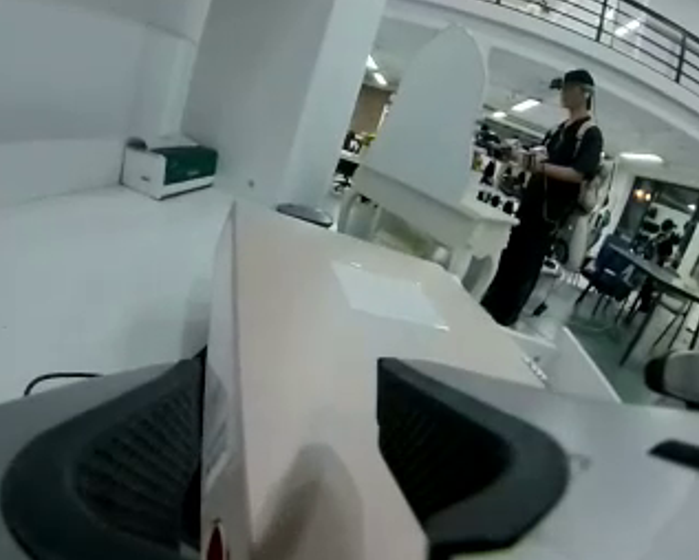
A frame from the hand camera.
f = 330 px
How much distance lies between pixel (195, 93) and pixel (69, 217), point to point? (in centimetres) Reply in plain English. Answer: Just about 35.0 centimeters.
Estimate the distance between the camera and pixel (80, 259). (in centimetres) Reply in plain English. Answer: I'd estimate 27.2 centimeters.
Work out whether pixel (69, 217) or pixel (484, 210) is the more distant one. Reply in plain English. Answer: I'd go with pixel (484, 210).
Which is closer to where the photo was taken from, pixel (195, 93) or pixel (239, 314)? Reply in plain English. Answer: Going with pixel (239, 314).
How far apart are pixel (270, 95) and pixel (484, 210) in real space, point to point? (in centimetres) Reply in plain English. Answer: roughly 134.4 centimeters
From the camera, how far is pixel (270, 95)? (in centimetres) Reply in plain English. Answer: 50.4 centimeters, roughly.
